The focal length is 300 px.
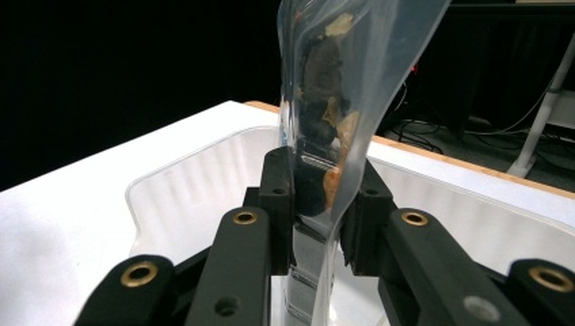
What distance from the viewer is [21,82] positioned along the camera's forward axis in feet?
2.655

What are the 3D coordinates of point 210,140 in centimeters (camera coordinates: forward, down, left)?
(44.6, -3.3, 11.5)

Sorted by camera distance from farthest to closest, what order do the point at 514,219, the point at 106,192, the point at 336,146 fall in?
the point at 106,192
the point at 514,219
the point at 336,146

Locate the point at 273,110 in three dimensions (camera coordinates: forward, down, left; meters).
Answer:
(0.538, -0.095, 0.025)

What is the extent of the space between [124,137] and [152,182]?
3.267ft

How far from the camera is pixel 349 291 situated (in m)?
0.218

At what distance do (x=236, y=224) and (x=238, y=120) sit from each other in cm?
44.7

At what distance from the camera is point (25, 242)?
11.54 inches

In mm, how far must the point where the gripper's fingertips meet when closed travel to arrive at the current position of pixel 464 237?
122

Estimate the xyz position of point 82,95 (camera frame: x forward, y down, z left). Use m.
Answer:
(0.926, -0.212, 0.649)

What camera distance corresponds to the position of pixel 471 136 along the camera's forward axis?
65.14 inches

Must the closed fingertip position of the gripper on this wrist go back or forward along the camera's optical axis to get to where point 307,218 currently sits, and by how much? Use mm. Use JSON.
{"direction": "back", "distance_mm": 21}

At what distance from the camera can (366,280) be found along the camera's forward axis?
0.223m

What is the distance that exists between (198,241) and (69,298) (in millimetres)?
110

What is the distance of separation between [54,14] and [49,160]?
429 millimetres

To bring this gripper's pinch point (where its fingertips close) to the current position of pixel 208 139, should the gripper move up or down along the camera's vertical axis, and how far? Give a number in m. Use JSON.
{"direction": "up", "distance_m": 0.042}

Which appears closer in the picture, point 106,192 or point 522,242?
point 522,242

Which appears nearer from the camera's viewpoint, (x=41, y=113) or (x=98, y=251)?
(x=98, y=251)

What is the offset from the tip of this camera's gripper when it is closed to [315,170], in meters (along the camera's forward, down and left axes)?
(-0.025, -0.004, 0.000)

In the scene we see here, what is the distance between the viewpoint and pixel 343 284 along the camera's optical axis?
0.730 feet

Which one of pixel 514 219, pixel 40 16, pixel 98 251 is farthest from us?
pixel 40 16

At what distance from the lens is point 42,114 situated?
2.838ft

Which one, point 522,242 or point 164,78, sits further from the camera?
point 164,78

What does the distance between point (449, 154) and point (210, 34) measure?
4.264ft

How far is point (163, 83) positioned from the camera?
112.2 cm

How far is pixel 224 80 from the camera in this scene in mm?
1343
